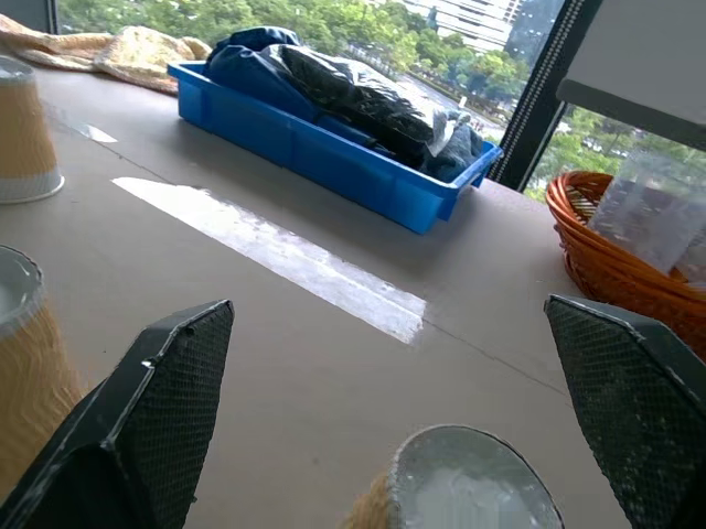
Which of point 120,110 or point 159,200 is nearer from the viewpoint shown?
point 159,200

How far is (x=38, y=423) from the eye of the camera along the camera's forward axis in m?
0.142

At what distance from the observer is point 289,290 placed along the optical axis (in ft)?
0.990

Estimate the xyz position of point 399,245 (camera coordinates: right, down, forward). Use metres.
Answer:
(0.048, -0.016, 0.397)

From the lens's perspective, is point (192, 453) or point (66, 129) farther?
point (66, 129)

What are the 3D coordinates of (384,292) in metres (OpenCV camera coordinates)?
(0.028, 0.022, 0.326)

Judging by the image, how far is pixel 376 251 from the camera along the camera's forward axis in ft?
1.233

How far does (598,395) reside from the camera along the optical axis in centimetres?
8.0

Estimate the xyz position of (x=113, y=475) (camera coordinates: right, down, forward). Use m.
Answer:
(-0.031, 0.028, 0.057)

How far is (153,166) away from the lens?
394 mm

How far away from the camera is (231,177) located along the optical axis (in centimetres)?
41.5

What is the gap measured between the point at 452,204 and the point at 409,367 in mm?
219

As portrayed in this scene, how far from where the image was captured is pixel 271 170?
453mm

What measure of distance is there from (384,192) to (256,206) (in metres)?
0.119

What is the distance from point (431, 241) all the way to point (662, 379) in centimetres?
35.8

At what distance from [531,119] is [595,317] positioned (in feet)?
2.492

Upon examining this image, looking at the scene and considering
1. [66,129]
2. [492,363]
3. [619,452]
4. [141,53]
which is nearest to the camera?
[619,452]

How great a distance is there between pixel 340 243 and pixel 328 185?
96 millimetres

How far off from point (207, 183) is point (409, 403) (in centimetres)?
26.8

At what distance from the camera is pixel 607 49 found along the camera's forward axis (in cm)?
56.2

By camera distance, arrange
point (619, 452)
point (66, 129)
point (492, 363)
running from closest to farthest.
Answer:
point (619, 452) < point (492, 363) < point (66, 129)

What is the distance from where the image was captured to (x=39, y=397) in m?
0.141
